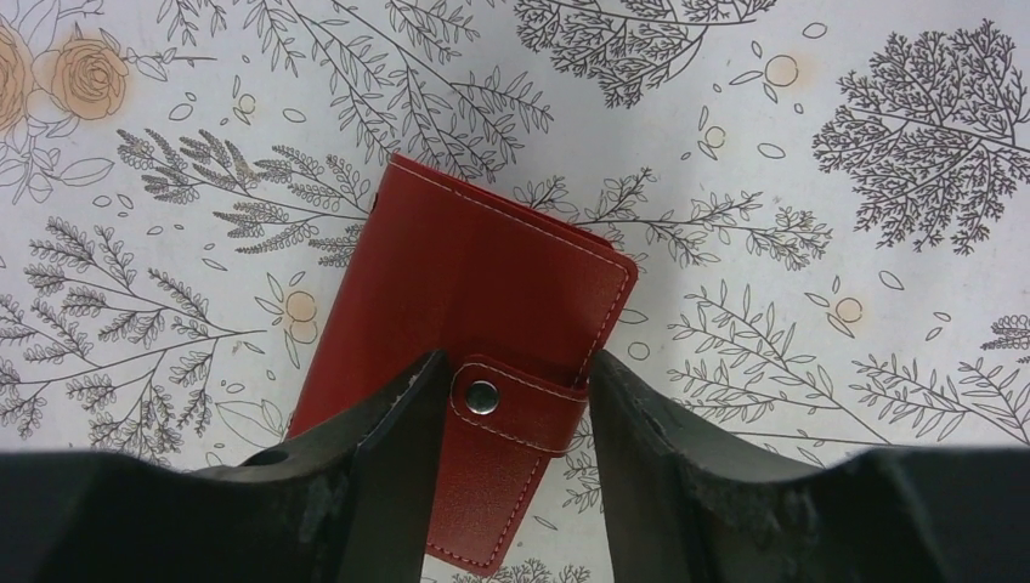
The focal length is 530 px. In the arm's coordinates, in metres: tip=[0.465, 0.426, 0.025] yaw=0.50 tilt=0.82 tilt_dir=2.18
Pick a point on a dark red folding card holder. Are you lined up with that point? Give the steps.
Dark red folding card holder: pixel (484, 282)
Where the gripper would land, going straight down: (517, 362)
Offset right in the picture ≈ -0.008 m
Offset up in the picture ≈ 0.023 m
Picture right, in the arm's axes = (cos(yaw), sin(yaw)) = (cos(0.50), sin(0.50)) = (0.878, 0.479)
Picture up, in the arm's axes = (-sin(yaw), cos(yaw)) = (-0.479, 0.878)
Move = offset right × picture right + offset up × picture up = -0.008 × (0.878, 0.479) + 0.023 × (-0.479, 0.878) = (-0.018, 0.016) m
Target = tip + move = (0.465, 0.426) + (-0.018, 0.016) = (0.447, 0.442) m
Distance to move = √((-0.018)² + 0.016²) = 0.024 m
Lined up (within 0.02 m)? 0.024 ≥ 0.02, so no
